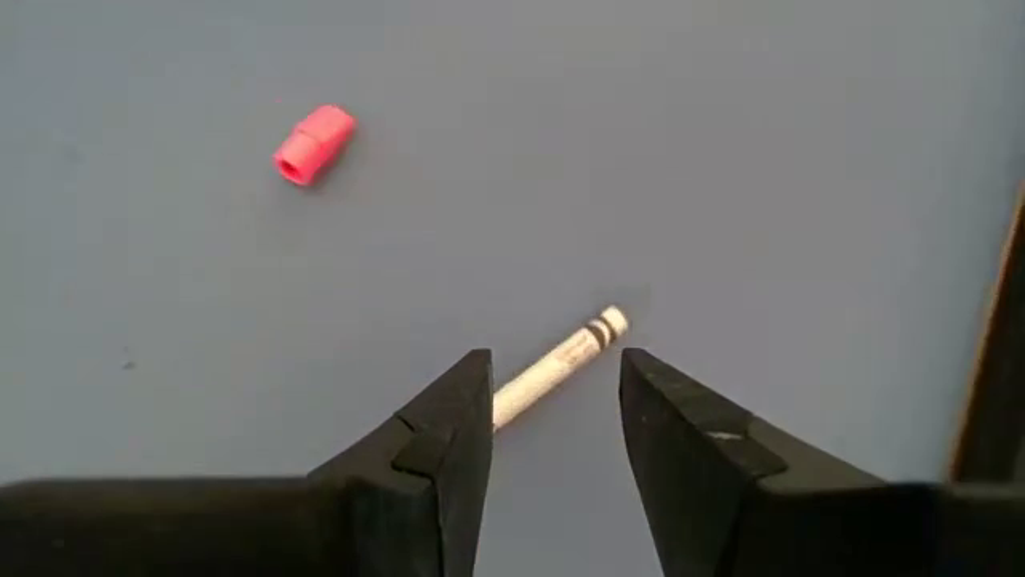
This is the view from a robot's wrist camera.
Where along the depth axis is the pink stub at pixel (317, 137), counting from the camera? 150 mm
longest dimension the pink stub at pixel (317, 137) 26 mm
